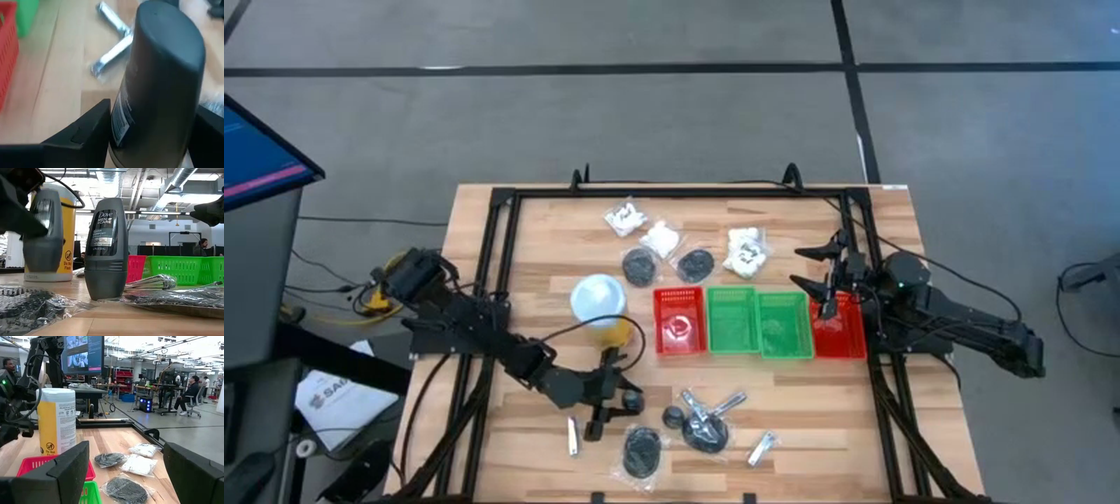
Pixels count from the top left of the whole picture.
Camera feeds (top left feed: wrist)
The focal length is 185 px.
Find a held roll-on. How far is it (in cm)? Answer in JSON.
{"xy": [162, 56], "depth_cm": 6.0}
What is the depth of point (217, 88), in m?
0.213
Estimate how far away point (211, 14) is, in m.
0.323
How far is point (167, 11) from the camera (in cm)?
7.6
